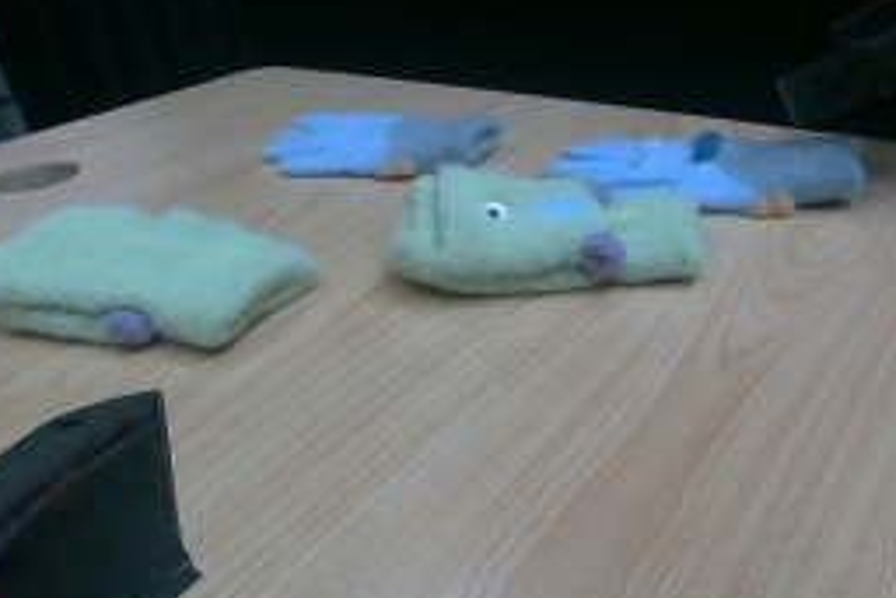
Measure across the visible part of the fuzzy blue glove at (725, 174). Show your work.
True size ~ 13.7 cm
Edges: (547, 169), (862, 178)
Size in pixels = sqrt((862 - 547)**2 + (178 - 169)**2) = 315 px
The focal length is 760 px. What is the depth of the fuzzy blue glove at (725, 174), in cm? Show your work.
Depth = focal length * true size / size in pixels = 760 * 13.7 / 315 = 33.1 cm
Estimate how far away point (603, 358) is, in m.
0.240
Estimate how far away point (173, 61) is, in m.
1.302
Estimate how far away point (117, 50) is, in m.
1.319
